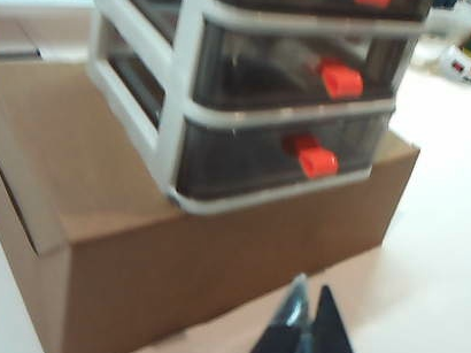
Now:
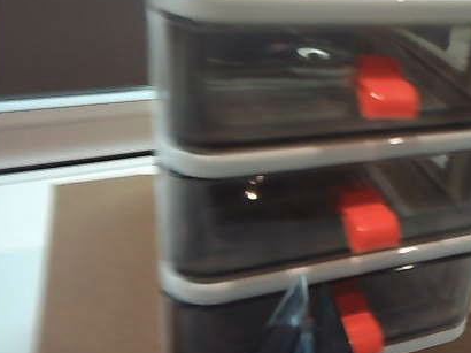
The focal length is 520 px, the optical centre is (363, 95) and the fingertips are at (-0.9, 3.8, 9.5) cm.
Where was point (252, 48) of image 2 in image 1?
out of view
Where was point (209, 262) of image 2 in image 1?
[224, 99]
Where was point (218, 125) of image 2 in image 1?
out of view
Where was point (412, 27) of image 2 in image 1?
out of view
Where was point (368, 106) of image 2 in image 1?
out of view
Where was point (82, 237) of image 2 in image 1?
[34, 106]
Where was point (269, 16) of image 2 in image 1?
out of view
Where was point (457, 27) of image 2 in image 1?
out of view
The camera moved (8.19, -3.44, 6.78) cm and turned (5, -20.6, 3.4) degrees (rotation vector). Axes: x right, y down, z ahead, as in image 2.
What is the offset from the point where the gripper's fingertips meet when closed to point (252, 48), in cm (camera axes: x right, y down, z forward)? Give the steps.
Same point in image 1: out of view, so can't triangulate
Depth ≈ 16.1 cm
Right of the camera = (x - centre x) × depth / focal length = (252 - 363) × 16.1 / 520 = -3.4 cm
Down from the camera = (y - centre y) × depth / focal length = (48 - 95) × 16.1 / 520 = -1.5 cm
Offset = (right, down, depth) - fingertips = (-3.4, -1.5, 16.1) - (-0.9, 3.8, 9.5) = (-2.5, -5.3, 6.6) cm
Between the fingers? no
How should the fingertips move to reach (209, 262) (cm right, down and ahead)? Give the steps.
Same point in image 1: (224, 99)
Lens distortion: small
With the camera's turn undone = (224, 99) rotated by (-5, 20.6, -3.4) degrees = (416, 147)
Parallax in x = 416 - 209 = 207 px
Pixels from centre = 416 - 363 = 53 px
Depth = (focal length × move right - pixels from centre × move ahead) / parallax = (520 × 8.19 - 53 × 6.78) / 207 = (4258.8 - 359.34) / 207 = 3899.46 / 207 = 18.8 cm
Right of the camera = (x - centre x) × depth / focal length = (209 - 363) × 18.8 / 520 = -5.6 cm
Down from the camera = (y - centre y) × depth / focal length = (262 - 95) × 18.8 / 520 = 6.0 cm
Offset = (right, down, depth) - fingertips = (-5.6, 6.0, 18.8) - (-0.9, 3.8, 9.5) = (-4.7, 2.2, 9.3) cm
Between the fingers? no
